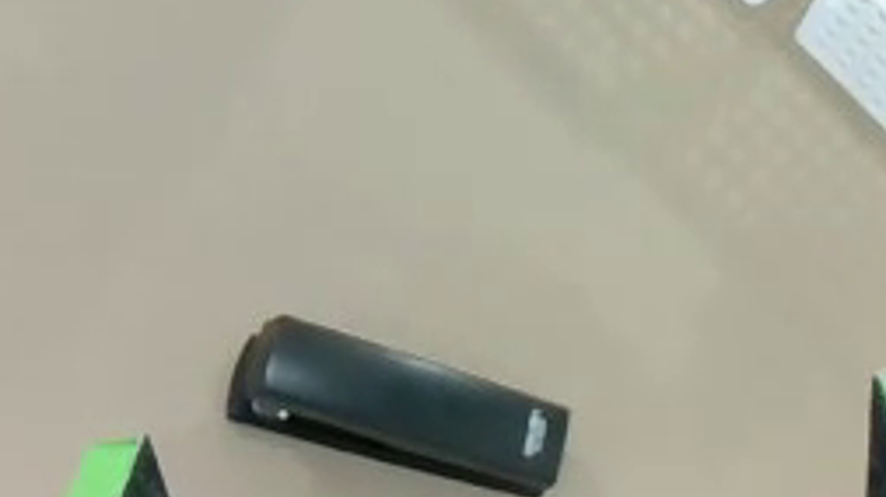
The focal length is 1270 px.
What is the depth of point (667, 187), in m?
0.52
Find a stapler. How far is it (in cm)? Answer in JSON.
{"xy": [397, 404], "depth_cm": 41.4}
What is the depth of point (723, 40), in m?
0.55
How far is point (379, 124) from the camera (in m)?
0.51
